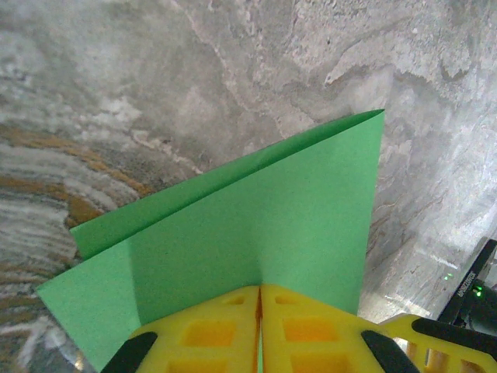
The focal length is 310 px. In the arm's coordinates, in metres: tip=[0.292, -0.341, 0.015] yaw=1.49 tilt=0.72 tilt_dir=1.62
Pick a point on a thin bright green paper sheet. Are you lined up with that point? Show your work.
Thin bright green paper sheet: pixel (280, 217)
Where the gripper would land, going straight down: (256, 301)
Offset right in the image ≈ 0.007 m
Offset up in the image ≈ 0.027 m
Image right, in the arm's axes = (cos(yaw), sin(yaw)) = (cos(1.49), sin(1.49)) = (0.081, 0.997)
Image up, in the arm's axes = (-sin(yaw), cos(yaw)) = (-0.997, 0.081)
Move = offset right * image right + offset up * image up = 0.007 * (0.081, 0.997) + 0.027 * (-0.997, 0.081) = (-0.026, 0.009) m
Target = tip + move = (0.292, -0.341) + (-0.026, 0.009) = (0.266, -0.332) m
Distance to move = sqrt((-0.026)^2 + 0.009^2) = 0.028 m
Lined up (within 0.02 m)? 0.028 >= 0.02, so no
